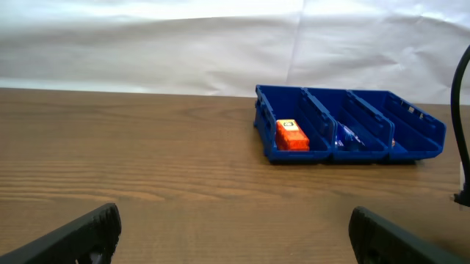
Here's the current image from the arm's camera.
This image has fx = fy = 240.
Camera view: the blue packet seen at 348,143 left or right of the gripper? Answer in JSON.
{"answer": "right"}
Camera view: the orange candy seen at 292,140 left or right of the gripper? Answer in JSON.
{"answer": "right"}
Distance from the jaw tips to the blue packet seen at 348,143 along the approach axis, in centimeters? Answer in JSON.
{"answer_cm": 31.0}
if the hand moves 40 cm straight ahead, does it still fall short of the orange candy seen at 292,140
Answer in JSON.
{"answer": false}
